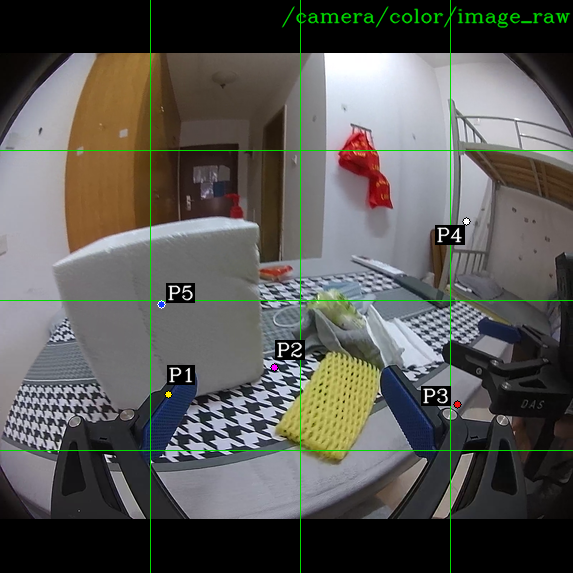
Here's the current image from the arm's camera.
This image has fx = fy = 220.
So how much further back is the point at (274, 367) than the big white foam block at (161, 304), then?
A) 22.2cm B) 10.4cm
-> B
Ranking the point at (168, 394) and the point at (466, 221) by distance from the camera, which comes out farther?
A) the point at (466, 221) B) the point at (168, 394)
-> A
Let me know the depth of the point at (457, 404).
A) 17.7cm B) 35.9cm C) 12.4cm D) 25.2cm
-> A
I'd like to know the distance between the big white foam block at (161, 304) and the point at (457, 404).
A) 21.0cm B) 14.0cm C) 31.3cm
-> C
